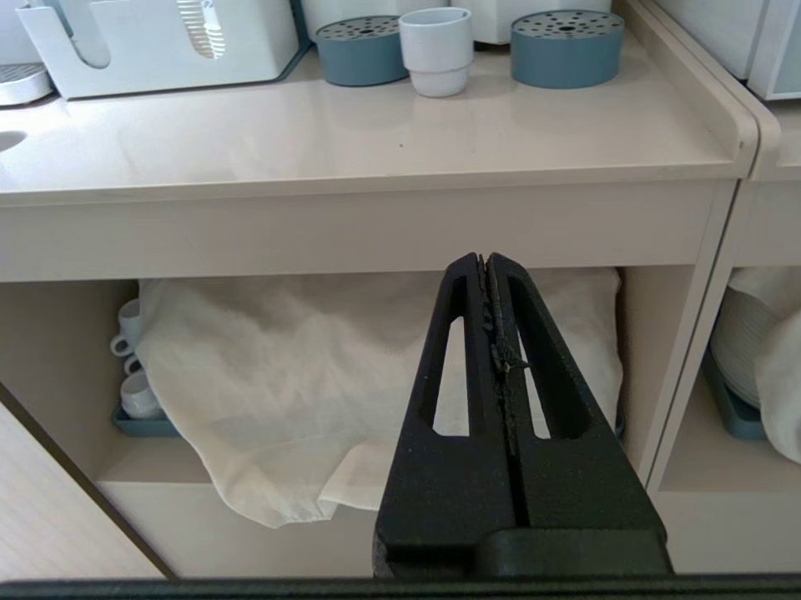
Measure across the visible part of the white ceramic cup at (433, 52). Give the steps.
Real size ≈ 7.0 cm
Opposite edges: (403, 55), (472, 49)
Apparent size = √((472 − 403)² + (55 − 49)²) = 69 px
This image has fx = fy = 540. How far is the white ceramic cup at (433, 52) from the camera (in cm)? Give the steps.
Depth = focal length × real size / apparent size = 540 × 7.0 / 69 = 54.8 cm
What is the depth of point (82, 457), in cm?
79.2
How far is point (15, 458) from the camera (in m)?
0.75
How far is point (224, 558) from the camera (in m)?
0.95
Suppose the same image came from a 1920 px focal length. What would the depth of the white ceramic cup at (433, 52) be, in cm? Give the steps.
Depth = focal length × real size / apparent size = 1920 × 7.0 / 69 = 194.8 cm
